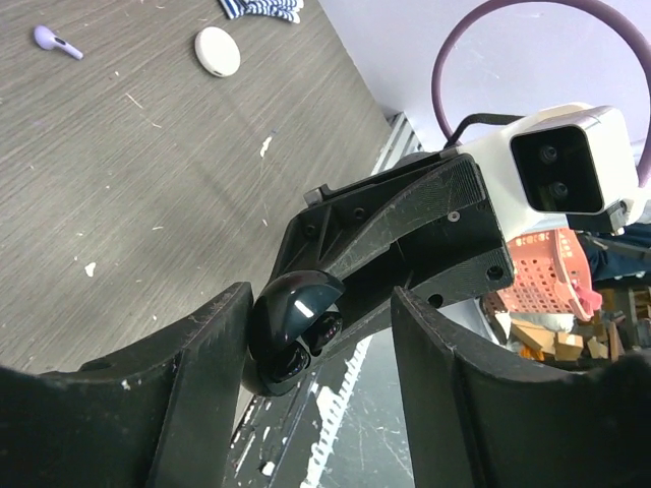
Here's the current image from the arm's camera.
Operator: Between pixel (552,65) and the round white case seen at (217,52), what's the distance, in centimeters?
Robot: about 50.5 cm
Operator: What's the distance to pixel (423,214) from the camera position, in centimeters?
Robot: about 18.4 cm
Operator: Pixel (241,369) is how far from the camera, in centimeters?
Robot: about 12.4 cm
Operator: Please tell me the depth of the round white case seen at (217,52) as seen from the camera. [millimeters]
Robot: about 409 mm
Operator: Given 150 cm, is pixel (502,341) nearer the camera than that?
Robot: yes
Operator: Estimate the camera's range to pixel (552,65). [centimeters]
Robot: about 60.3 cm
